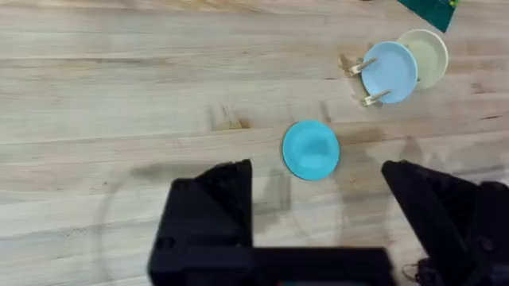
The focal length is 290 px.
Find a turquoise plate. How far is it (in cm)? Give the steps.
Location: (309, 149)
Endpoints: (310, 120), (310, 179)
Size in the image = 179 - 120 = 59 px
Actual size ≈ 6.7 cm
Depth = focal length * actual size / size in the image = 290 * 6.7 / 59 = 32.9 cm
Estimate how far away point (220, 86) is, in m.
0.319
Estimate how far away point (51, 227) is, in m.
0.266
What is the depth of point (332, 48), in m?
0.357
